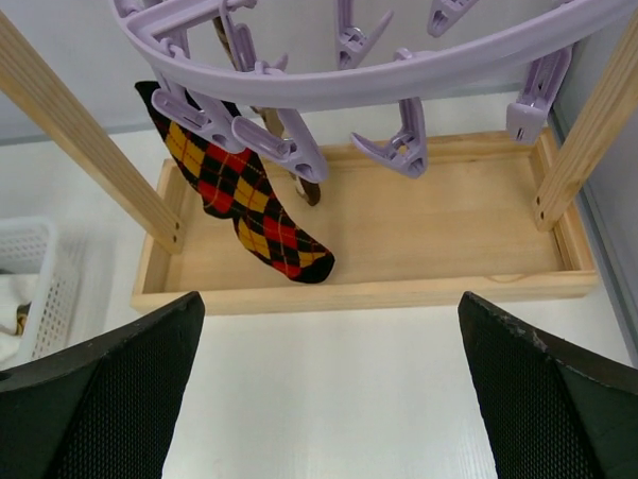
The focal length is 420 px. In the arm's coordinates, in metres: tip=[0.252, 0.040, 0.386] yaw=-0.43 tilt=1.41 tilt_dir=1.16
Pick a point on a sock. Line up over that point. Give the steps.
Sock: at (268, 238)
Spot straight below the gripper: (373, 427)
Offset right in the picture ≈ -0.098 m
Offset up in the picture ≈ 0.170 m
Picture right, in the arm's axes = (cos(yaw), sin(yaw)) = (cos(-0.43), sin(-0.43)) = (0.909, -0.417)
Picture up, in the arm's axes = (-sin(yaw), cos(yaw)) = (0.417, 0.909)
Move = offset right × picture right + offset up × picture up = -0.098 × (0.909, -0.417) + 0.170 × (0.417, 0.909) = (-0.018, 0.195) m
New position = tip + move = (0.252, 0.040) + (-0.018, 0.195) = (0.234, 0.235) m
Length of the move = √((-0.018)² + 0.195²) = 0.196 m
Lined up before the move (within 0.02 m)? 0.196 ≥ 0.02, so no
